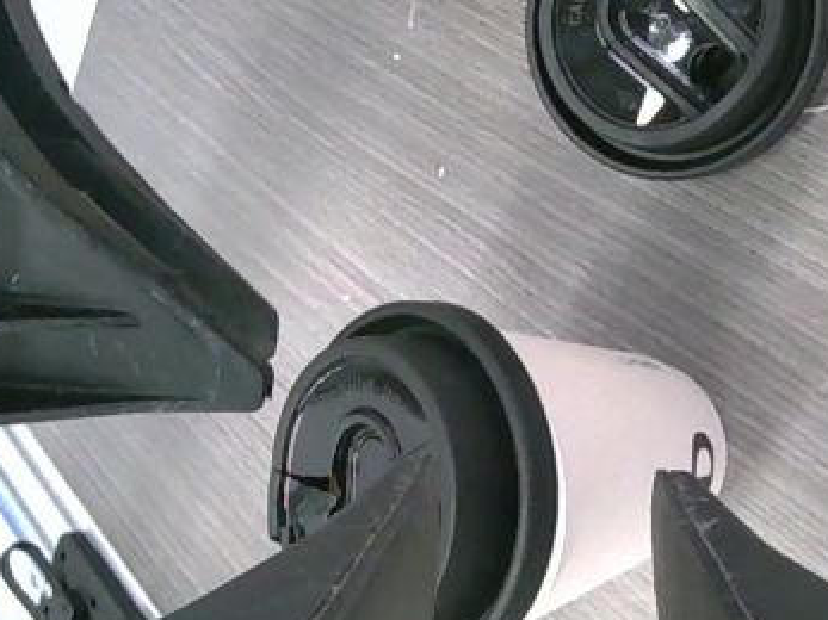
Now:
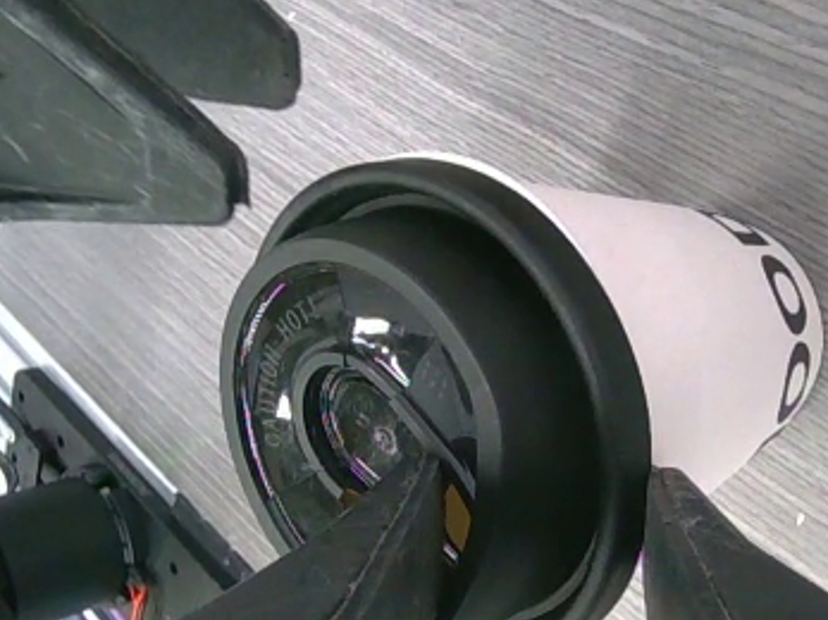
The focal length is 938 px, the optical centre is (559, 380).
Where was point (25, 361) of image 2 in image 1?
[72, 526]
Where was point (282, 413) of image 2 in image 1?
out of view
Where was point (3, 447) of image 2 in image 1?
[37, 598]
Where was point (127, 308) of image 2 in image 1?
[172, 498]
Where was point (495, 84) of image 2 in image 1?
hidden
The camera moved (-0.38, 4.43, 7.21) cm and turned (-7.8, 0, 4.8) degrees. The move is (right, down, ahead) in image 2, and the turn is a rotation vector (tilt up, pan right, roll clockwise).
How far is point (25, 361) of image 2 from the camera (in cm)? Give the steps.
In image 1: (72, 526)
Lens distortion: small
Without the rotation = (72, 526) rotated by (7.8, 0, -4.8) degrees = (88, 437)
Parallax in y = 437 − 361 = 76 px
Pixels from centre = 437 − 380 = 57 px
Depth = (focal length × move down − pixels from centre × move ahead) / parallax = (938 × 4.43 − 57 × 7.21) / 76 = (4155.34 − 410.97) / 76 = 3744.37 / 76 = 49.3 cm
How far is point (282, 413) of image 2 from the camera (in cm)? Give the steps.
In image 1: out of view, so can't triangulate
Depth ≈ 16.3 cm
